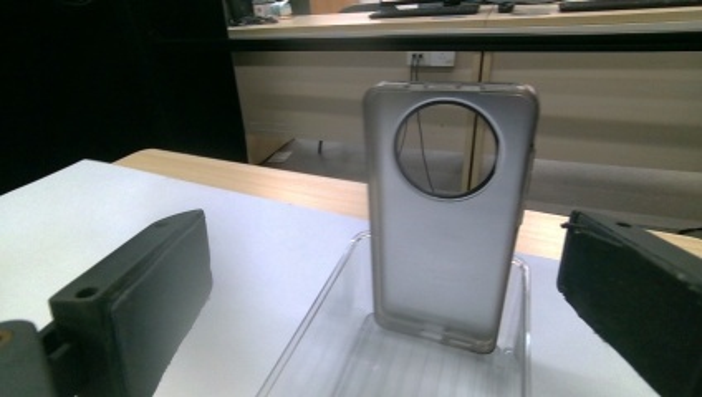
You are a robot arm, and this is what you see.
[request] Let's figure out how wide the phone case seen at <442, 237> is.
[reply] About 7.9 cm, judging by the image.
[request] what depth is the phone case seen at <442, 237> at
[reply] Approximately 20.1 cm.
